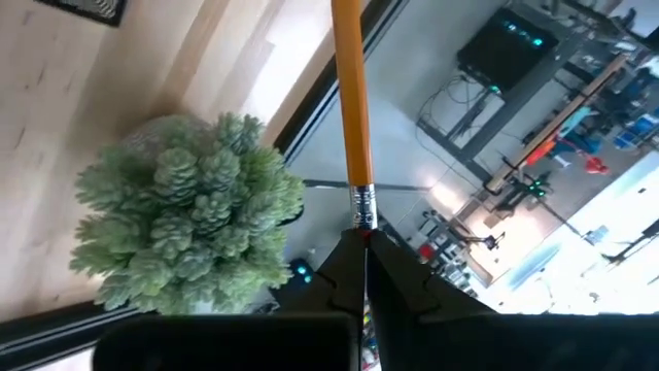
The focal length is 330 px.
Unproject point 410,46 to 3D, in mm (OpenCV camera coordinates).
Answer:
(455, -847, 2023)

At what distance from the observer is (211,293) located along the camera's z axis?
21.1 cm

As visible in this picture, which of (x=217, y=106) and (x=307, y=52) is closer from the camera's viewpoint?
(x=217, y=106)

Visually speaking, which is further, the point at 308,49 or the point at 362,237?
the point at 308,49

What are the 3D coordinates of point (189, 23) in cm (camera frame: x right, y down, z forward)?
(-9.7, -10.9, 22.1)

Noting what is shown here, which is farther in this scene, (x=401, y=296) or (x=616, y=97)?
(x=616, y=97)

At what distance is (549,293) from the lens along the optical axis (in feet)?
11.289

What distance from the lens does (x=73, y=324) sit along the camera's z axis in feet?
1.111

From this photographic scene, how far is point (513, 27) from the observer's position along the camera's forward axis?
223.9 centimetres

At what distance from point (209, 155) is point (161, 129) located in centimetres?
5.6

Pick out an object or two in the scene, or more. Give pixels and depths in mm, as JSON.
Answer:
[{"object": "potted plant", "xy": [185, 223], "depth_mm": 197}, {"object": "orange pencil", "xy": [354, 144], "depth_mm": 97}]

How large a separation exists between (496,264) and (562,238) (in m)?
0.691

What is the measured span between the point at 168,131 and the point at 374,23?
9.11 inches

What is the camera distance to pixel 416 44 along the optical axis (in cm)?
204.9

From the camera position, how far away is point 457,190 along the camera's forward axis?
3.492 metres

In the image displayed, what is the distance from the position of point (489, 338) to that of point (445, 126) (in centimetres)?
294.0

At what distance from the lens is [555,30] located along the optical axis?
81.99 inches

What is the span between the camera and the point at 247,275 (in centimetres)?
21.7
